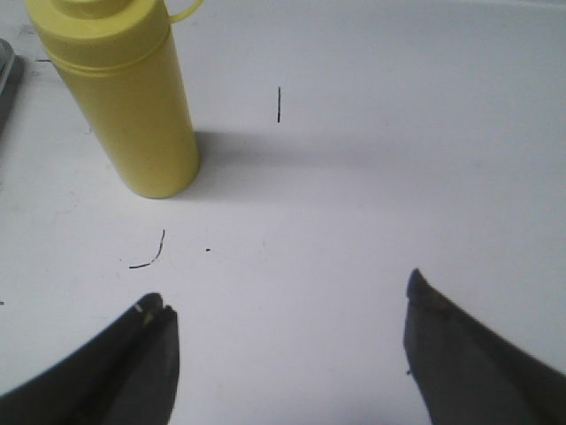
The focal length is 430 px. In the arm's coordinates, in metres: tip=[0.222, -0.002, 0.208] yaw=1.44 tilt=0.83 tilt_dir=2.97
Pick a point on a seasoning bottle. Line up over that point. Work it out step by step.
Seasoning bottle: at (124, 102)
Where the gripper would land: (278, 386)
Error right in the image ≈ -0.083 m
Error up in the image ≈ 0.129 m
Image right, in the arm's axes = (cos(yaw), sin(yaw)) = (cos(1.44), sin(1.44)) = (0.130, 0.991)
Image up, in the arm's axes = (-sin(yaw), cos(yaw)) = (-0.991, 0.130)
Move = error right × image right + error up × image up = -0.083 × (0.130, 0.991) + 0.129 × (-0.991, 0.130) = (-0.139, -0.065) m
New position = tip + move = (0.222, -0.002) + (-0.139, -0.065) = (0.083, -0.067) m
Length of the move = √((-0.139)² + (-0.065)²) = 0.153 m
Lined up before the move (within 0.02 m)? 0.153 ≥ 0.02, so no
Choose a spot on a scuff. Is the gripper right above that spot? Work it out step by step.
Scuff: at (160, 249)
Where the gripper would land: (278, 386)
Error right in the image ≈ -0.088 m
Error up in the image ≈ 0.096 m
Image right, in the arm's axes = (cos(yaw), sin(yaw)) = (cos(1.44), sin(1.44)) = (0.130, 0.991)
Image up, in the arm's axes = (-sin(yaw), cos(yaw)) = (-0.991, 0.130)
Move = error right × image right + error up × image up = -0.088 × (0.130, 0.991) + 0.096 × (-0.991, 0.130) = (-0.107, -0.075) m
New position = tip + move = (0.222, -0.002) + (-0.107, -0.075) = (0.115, -0.077) m
Length of the move = √((-0.107)² + (-0.075)²) = 0.131 m
Lined up (within 0.02 m)? 0.131 ≥ 0.02, so no
